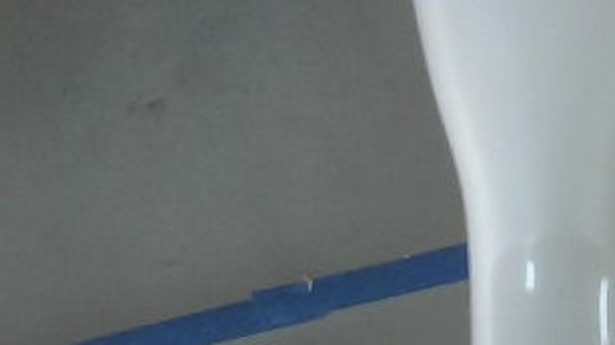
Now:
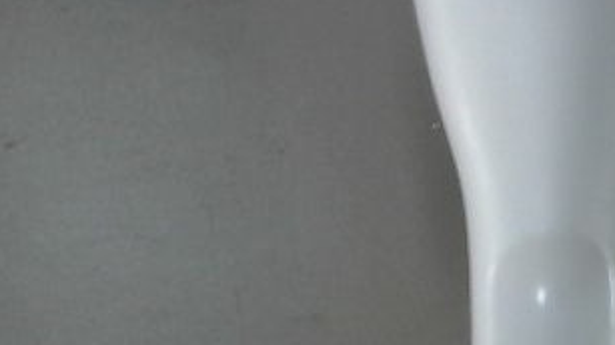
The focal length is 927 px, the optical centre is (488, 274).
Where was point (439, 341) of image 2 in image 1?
[293, 115]
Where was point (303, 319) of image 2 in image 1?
[140, 109]
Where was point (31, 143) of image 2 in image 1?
out of view
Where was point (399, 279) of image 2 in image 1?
[230, 48]
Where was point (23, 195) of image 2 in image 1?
out of view
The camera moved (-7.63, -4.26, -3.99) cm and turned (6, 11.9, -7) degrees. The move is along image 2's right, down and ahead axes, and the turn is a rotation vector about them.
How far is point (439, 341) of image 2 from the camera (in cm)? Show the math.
Match in image 1: (293, 115)
Lens distortion: small
Corrected for the turn = (293, 115) rotated by (-6, -11.9, 7) degrees = (101, 171)
Disparity in x = 101 − 439 = -338 px
Pixels from centre = 101 − 488 = -387 px
Depth = (focal length × move right − pixels from centre × move ahead) / disparity = (927 × (-7.63) − (-387) × (-3.99)) / (-338) = (-7073.01 − 1544.13) / (-338) = -8617.14 / (-338) = 25.5 cm
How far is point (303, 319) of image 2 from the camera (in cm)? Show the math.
Match in image 1: (140, 109)
Lens distortion: small
Corrected for the turn = (140, 109) rotated by (-6, -11.9, 7) degrees = (-73, 139)
Disparity in x = -73 − 303 = -376 px
Pixels from centre = -73 − 488 = -561 px
Depth = (focal length × move right − pixels from centre × move ahead) / disparity = (927 × (-7.63) − (-561) × (-3.99)) / (-376) = (-7073.01 − 2238.39) / (-376) = -9311.4 / (-376) = 24.8 cm
